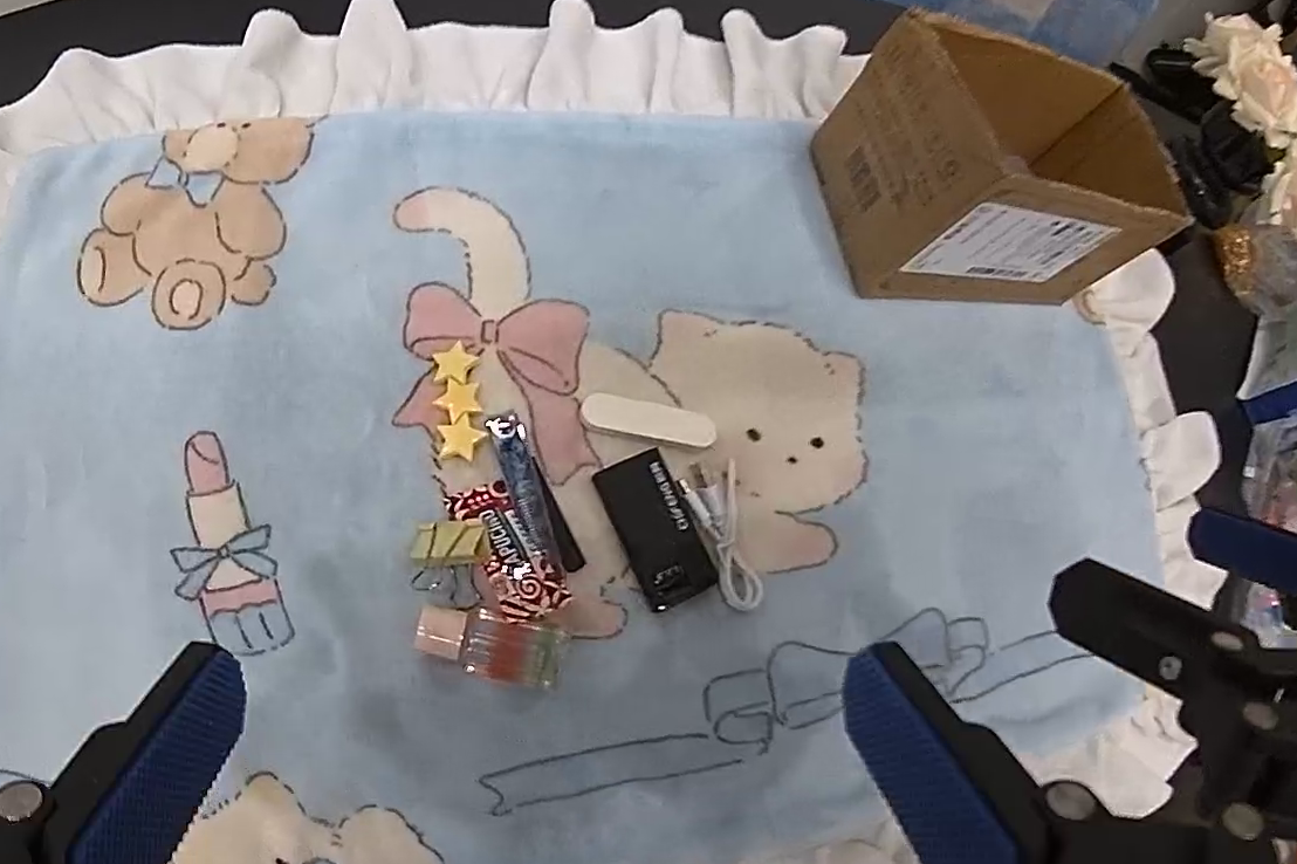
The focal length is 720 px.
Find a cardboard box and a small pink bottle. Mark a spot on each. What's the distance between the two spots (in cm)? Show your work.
Cardboard box: pixel (980, 163), depth: about 23.4 cm
Small pink bottle: pixel (499, 649), depth: about 25.4 cm
Gap across the image: about 26.7 cm
Depth gap = 25.4 - 23.4 = 2.0 cm
Distance = sqrt(gap across the image^2 + depth gap^2) = sqrt(26.7^2 + 2.0^2) = 26.8 cm
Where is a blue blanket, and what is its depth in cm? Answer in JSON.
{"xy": [206, 422], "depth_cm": 26.9}
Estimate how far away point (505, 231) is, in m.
0.32
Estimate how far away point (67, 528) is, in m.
0.24
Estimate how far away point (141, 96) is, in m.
0.31
